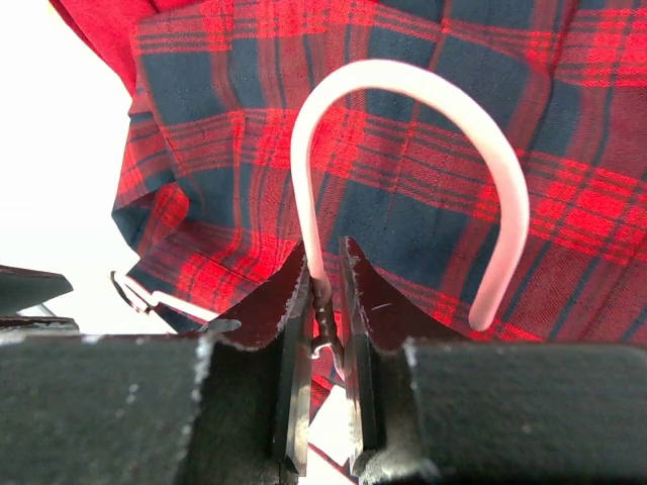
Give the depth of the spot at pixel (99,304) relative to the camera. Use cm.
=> 39.4
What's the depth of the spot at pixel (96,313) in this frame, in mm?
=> 394
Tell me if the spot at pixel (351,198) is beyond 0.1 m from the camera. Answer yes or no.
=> Yes.
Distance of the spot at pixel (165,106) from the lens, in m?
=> 0.247
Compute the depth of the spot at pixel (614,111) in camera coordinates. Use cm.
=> 14.9
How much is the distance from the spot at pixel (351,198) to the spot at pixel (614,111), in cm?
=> 11.6
